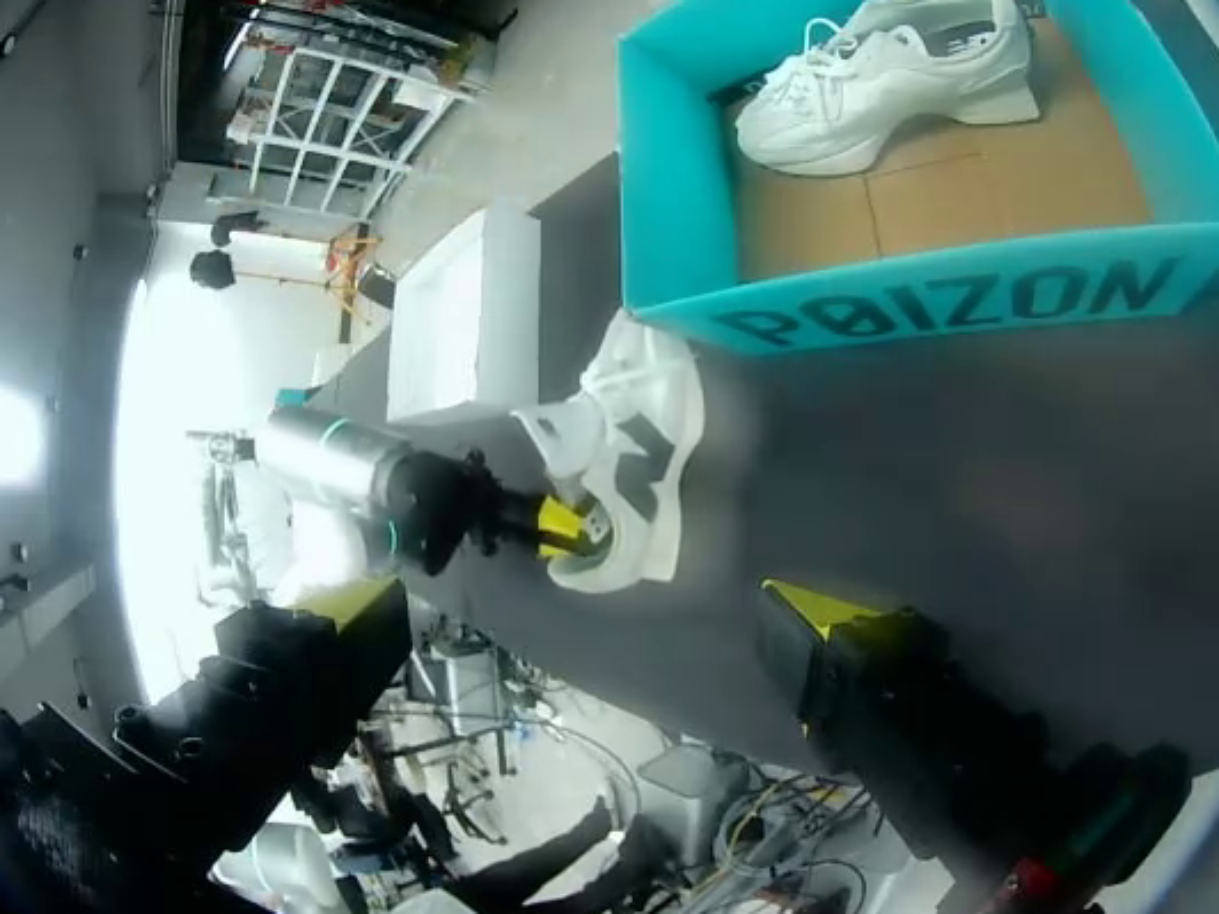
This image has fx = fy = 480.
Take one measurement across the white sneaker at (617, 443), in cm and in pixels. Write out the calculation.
Physical size: about 23.0 cm
Endpoints: (597, 352), (648, 578)
Size in the image = sqrt((648 - 597)^2 + (578 - 352)^2) = 232 px
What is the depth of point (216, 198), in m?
3.446
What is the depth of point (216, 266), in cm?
342.5
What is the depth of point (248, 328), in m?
3.717
